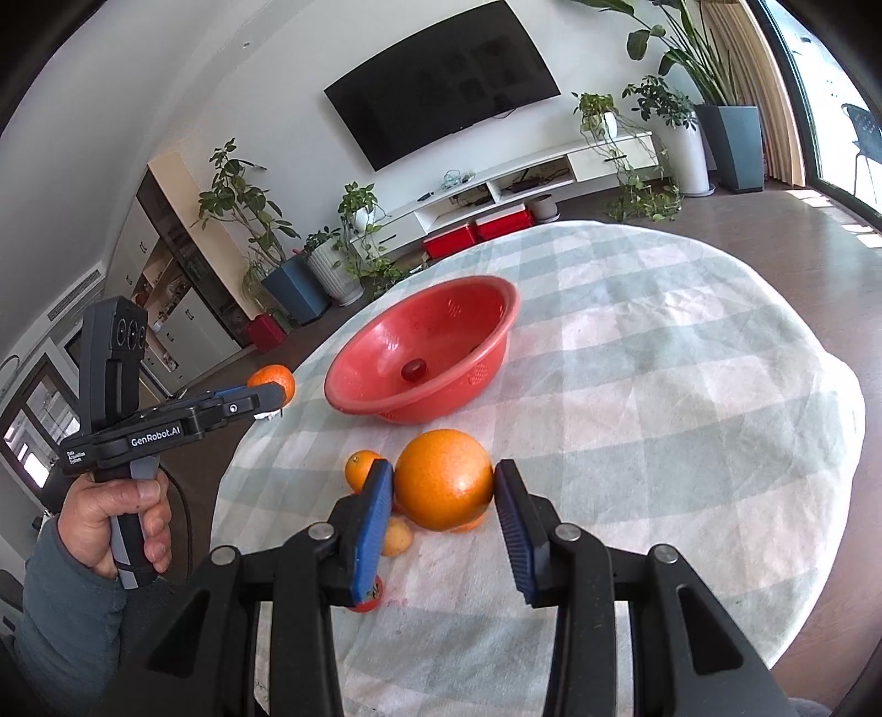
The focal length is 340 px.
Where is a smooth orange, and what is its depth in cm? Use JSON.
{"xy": [442, 479], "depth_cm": 11.2}
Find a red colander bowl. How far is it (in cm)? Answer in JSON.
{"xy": [448, 332], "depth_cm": 38.1}
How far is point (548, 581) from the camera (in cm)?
6.8
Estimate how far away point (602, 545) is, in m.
0.072
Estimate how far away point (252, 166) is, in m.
2.047
